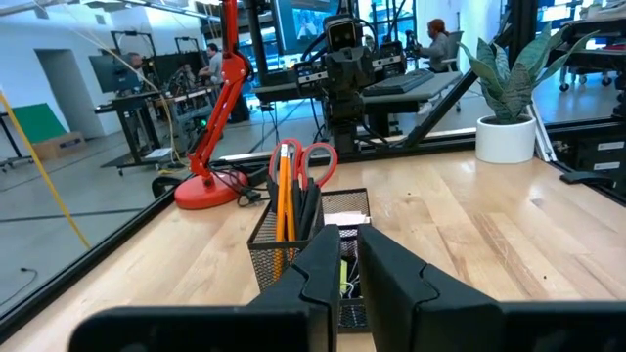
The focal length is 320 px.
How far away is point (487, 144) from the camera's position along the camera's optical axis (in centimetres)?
58.3

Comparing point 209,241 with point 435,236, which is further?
point 209,241

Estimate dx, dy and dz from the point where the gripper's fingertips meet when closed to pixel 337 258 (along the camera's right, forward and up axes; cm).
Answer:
(-0.4, -2.9, -0.1)

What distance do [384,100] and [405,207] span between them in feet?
2.209

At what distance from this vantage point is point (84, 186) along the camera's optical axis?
377.3cm

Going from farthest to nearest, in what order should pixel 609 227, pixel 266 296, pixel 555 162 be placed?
1. pixel 555 162
2. pixel 609 227
3. pixel 266 296

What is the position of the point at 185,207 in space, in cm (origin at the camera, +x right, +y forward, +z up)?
(-24.7, 60.0, -5.4)

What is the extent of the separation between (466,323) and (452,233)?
0.392 meters

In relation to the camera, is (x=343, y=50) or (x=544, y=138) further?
(x=544, y=138)

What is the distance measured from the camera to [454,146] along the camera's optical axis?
672 mm

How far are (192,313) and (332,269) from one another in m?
0.041

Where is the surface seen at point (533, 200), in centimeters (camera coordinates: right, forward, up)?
(30.6, 44.1, -3.0)

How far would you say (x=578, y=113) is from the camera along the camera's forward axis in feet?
10.482

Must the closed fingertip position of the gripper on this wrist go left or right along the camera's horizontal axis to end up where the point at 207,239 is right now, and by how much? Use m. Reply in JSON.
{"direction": "left", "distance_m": 0.175}

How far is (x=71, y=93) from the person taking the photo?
487.8cm

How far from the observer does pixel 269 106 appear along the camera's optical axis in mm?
1467

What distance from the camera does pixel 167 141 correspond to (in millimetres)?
4272

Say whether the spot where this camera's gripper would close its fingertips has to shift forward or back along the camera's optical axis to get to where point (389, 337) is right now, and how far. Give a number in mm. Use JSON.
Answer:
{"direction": "back", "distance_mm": 35}

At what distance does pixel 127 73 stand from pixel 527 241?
459.4 centimetres

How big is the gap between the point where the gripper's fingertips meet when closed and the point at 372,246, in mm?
23

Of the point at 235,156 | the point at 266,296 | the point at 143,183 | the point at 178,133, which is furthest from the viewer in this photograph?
the point at 178,133

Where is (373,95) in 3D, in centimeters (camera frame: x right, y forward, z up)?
(20.1, 110.3, 29.3)

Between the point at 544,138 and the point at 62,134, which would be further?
the point at 62,134

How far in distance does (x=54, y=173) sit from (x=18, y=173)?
937 millimetres

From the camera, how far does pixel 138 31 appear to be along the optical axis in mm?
4598

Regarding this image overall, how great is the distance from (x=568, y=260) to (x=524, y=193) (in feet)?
0.539

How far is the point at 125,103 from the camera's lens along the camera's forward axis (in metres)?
3.643
